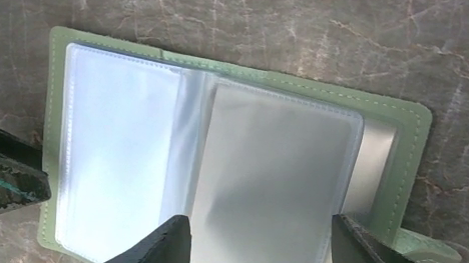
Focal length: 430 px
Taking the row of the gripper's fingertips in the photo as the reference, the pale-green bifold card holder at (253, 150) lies above it.
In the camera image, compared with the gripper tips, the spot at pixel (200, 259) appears lower.
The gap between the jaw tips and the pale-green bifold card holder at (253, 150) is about 0.029 meters.
